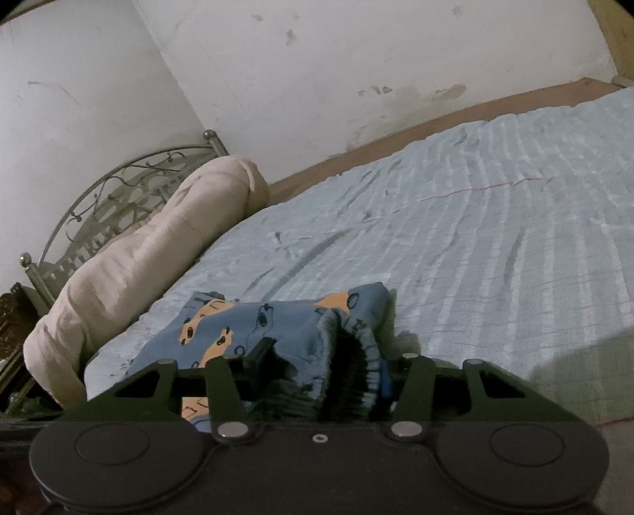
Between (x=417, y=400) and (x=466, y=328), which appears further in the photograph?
(x=466, y=328)

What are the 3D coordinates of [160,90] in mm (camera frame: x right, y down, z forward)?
(-1118, -1278, 1566)

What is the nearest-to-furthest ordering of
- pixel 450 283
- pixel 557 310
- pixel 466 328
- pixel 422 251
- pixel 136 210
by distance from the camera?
pixel 557 310, pixel 466 328, pixel 450 283, pixel 422 251, pixel 136 210

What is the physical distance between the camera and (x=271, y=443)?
0.052 metres

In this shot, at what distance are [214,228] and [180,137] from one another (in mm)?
1321

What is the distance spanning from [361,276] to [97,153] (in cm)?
185.3

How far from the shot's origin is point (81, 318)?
1.556 feet

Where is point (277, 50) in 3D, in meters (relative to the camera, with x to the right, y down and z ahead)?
(-0.220, -1.160, 1.218)

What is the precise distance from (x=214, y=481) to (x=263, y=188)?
1.093m

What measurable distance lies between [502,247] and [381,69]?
1286mm

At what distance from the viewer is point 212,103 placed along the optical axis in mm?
1659

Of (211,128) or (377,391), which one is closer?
(377,391)

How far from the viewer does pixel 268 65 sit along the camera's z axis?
1.306 meters

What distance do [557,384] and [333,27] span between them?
1500mm

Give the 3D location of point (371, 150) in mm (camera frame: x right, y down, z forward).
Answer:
(201, -475, 1076)

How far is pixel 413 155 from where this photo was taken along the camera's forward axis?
1.398 ft

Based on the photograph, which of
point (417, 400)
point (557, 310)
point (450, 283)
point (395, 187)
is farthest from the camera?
point (395, 187)

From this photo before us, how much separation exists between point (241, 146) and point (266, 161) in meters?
0.223

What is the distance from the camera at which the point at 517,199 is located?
18.9 cm

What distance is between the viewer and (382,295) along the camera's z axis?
162 mm

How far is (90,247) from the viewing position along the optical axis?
1.243 m

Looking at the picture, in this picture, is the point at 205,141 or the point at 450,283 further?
the point at 205,141

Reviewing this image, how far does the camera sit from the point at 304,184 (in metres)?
1.174
